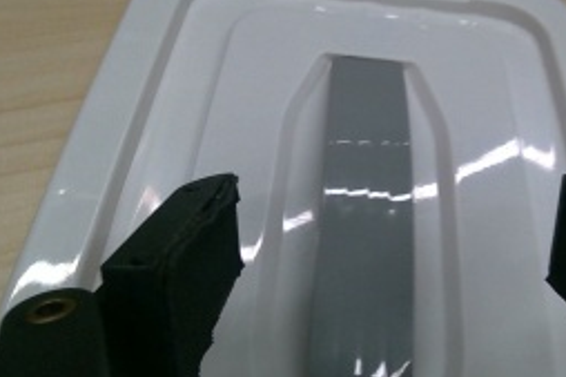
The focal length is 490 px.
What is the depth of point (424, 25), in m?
0.190
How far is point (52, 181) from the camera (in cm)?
13.9
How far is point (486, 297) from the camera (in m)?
0.140
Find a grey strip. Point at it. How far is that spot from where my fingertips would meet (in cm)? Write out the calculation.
Where the fingertips would meet: at (395, 215), depth ≈ 11.4 cm
Grey strip: at (359, 369), depth ≈ 11.5 cm
Ahead = object depth - fingertip depth = 11.5 - 11.4 = 0.1 cm
Right of the fingertips ≈ -0.8 cm
Down from the fingertips ≈ 3.7 cm
Straight-line distance = sqrt(ahead^2 + right^2 + down^2) = sqrt(0.1^2 + (-0.8)^2 + 3.7^2) = 3.8 cm
